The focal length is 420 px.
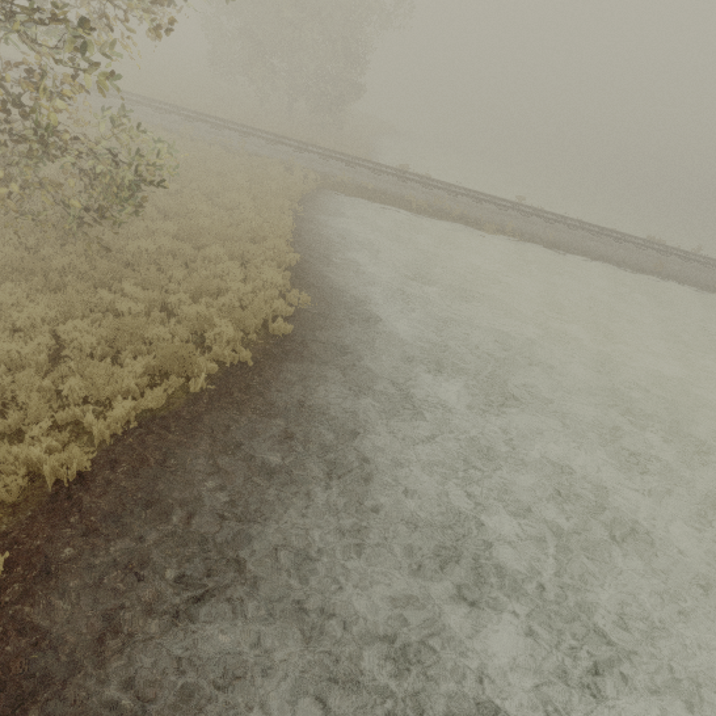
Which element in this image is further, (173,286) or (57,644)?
(173,286)

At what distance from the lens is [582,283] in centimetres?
1969

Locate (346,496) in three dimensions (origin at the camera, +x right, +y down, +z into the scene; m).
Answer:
(-0.17, 2.16, 6.66)

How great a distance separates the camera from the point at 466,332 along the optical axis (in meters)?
12.2

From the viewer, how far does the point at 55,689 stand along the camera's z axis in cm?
409

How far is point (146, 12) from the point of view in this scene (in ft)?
20.2

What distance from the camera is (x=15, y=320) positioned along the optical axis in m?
7.27

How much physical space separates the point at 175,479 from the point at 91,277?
218 inches

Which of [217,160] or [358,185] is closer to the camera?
[217,160]

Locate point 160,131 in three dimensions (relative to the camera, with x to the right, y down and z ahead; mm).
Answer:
(-8728, -10028, 18218)

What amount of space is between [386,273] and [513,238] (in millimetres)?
10617

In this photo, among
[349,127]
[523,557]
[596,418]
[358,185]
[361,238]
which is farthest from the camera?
[349,127]

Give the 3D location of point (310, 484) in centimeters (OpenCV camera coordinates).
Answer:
(-75, 197, 664)

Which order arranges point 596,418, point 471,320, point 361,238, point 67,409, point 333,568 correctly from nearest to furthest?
point 333,568 < point 67,409 < point 596,418 < point 471,320 < point 361,238

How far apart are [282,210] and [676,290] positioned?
68.6 feet

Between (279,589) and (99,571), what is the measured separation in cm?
211

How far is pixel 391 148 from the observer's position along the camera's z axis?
34.2 metres

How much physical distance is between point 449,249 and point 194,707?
16.9 meters

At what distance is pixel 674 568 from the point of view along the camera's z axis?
7.43m

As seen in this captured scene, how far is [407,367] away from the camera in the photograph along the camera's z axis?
9.87 metres

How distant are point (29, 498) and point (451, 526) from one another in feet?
19.3

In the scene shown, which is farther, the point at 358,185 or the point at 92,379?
the point at 358,185
